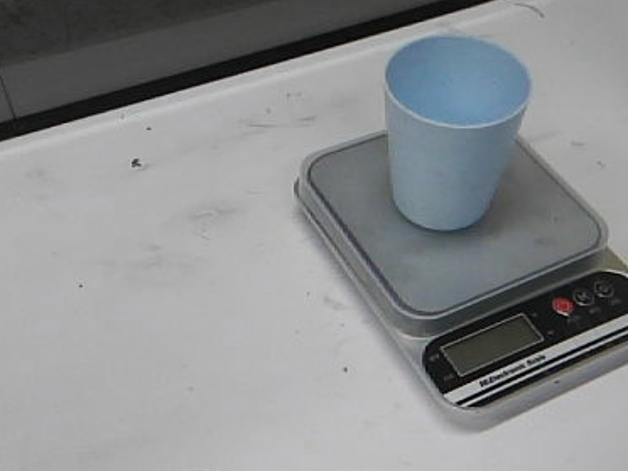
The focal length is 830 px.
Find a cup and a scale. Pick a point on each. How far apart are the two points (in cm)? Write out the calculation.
Cup: pixel (458, 92), depth ≈ 45.5 cm
Scale: pixel (510, 309), depth ≈ 45.6 cm
Gap across the image ≈ 12.3 cm
Depth gap = 45.6 - 45.5 = 0.1 cm
Straight-line distance = √(gap across the image² + depth gap²) = √(12.3² + 0.1²) = 12.3 cm
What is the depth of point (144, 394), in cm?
43.7
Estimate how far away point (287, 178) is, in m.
0.547
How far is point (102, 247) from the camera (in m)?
0.500
